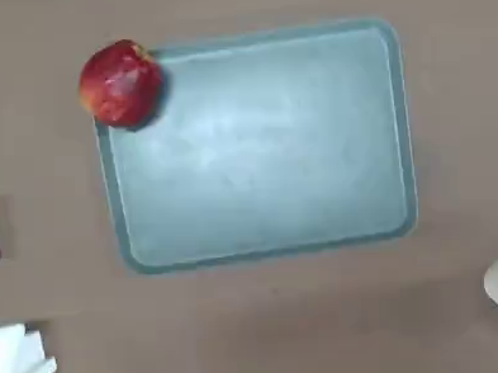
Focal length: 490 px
Input: Give the true size of the tray seen at x=266, y=142 along its longest axis. I need it in centimetres. Return JSON.
Output: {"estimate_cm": 35.6}
Input: 40 centimetres wide hole, the tray seen at x=266, y=142 pass or not
Return JSON.
Output: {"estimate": true}
Input: At what distance from the camera does the apple seen at x=122, y=84 appear in centimetres? Return JSON.
Output: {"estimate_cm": 51.2}
Input: Compute the norm of the vector from the tray seen at x=266, y=142 to the apple seen at x=122, y=84. I need it in centimetres. Return JSON.
Output: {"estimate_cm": 16.6}
